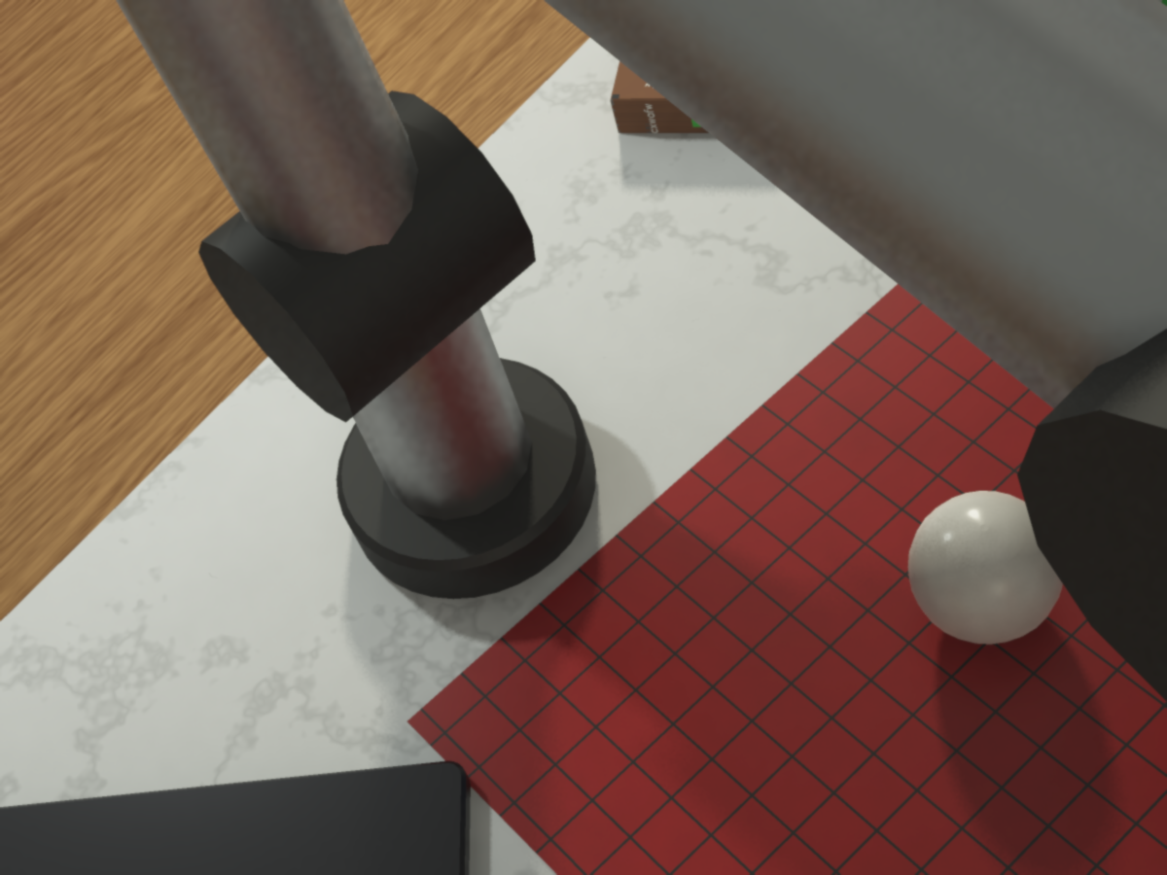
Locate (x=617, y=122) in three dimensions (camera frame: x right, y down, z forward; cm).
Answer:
(1.9, -18.1, 105.9)

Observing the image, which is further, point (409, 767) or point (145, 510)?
point (145, 510)

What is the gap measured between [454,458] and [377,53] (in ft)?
5.19

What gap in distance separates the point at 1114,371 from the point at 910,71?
0.07 m

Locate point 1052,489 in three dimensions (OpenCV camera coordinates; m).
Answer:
(0.088, 0.010, 0.349)

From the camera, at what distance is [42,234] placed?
2276mm

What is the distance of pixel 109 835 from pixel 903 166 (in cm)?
62.8

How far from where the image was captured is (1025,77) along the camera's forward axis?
0.34 metres

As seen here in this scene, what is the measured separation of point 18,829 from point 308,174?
1.198 feet

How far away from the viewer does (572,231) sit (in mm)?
1032

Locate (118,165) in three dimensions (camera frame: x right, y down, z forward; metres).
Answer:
(-0.584, -0.341, 2.320)

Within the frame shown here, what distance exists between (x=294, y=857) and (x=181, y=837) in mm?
57

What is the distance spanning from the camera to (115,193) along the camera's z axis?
90.25 inches

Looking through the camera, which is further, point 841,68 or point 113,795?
point 113,795

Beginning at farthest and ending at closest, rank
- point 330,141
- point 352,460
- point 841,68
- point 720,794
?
point 352,460, point 720,794, point 330,141, point 841,68

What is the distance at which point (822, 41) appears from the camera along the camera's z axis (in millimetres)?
354

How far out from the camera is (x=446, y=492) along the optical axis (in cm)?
87.7

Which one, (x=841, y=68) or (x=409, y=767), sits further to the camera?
(x=409, y=767)

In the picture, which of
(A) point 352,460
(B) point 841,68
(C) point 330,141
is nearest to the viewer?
(B) point 841,68

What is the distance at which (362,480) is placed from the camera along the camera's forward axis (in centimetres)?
91.9

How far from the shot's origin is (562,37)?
2.29 m

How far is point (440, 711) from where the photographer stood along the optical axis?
87.7 centimetres

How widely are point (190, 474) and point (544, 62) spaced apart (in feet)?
4.54
